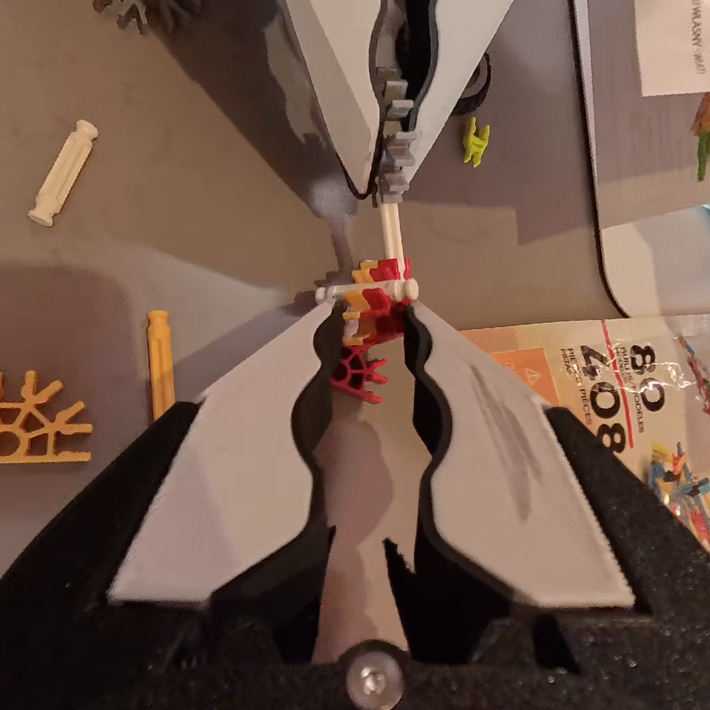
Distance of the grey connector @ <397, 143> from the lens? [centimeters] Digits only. 13.7
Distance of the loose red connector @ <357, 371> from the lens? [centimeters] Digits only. 17.3
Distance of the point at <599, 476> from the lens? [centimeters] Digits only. 7.8
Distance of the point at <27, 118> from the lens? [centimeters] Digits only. 15.1
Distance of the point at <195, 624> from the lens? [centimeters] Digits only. 6.1
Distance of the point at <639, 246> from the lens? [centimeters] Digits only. 24.7
